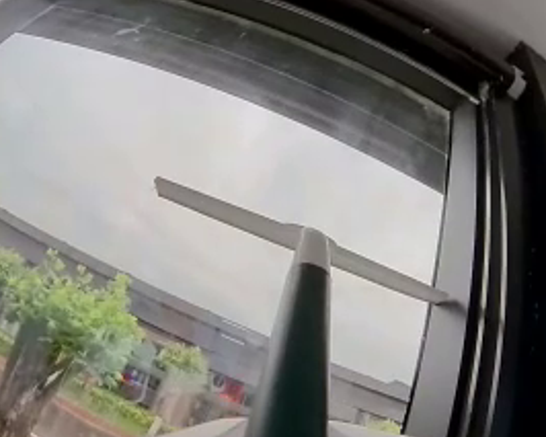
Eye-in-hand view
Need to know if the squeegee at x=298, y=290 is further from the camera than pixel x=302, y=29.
No

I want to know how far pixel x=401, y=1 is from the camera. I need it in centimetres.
It's 30.8 centimetres away.

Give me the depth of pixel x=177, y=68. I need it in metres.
Pixel x=177, y=68 sits about 0.370 metres away.

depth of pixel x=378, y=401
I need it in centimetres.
The depth is 21.4 centimetres.

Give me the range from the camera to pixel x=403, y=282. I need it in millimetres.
209 millimetres or so.

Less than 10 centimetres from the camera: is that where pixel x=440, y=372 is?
No

